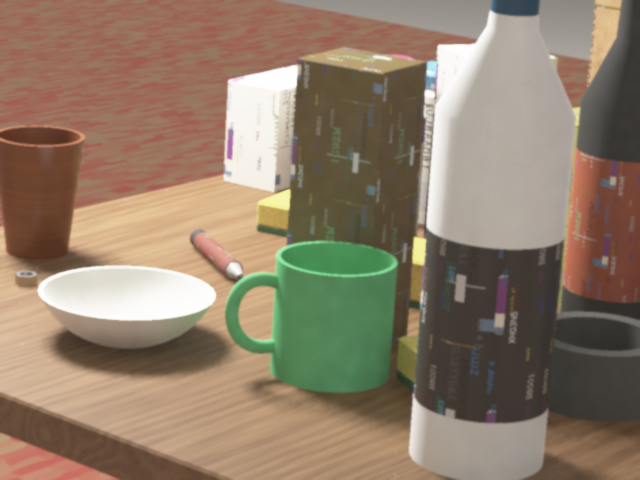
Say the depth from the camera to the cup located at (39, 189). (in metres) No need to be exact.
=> I'd estimate 1.7 m.
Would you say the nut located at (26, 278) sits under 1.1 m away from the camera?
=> Nope.
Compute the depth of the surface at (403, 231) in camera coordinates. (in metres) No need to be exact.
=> 1.5 m, roughly.
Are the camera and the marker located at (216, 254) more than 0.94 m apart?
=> Yep.
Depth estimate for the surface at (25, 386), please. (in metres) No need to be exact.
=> Its depth is about 1.4 m.
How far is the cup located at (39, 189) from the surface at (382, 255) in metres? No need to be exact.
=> Roughly 0.3 m in a straight line.
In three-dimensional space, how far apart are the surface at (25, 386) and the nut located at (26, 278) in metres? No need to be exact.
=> Just about 0.2 m.
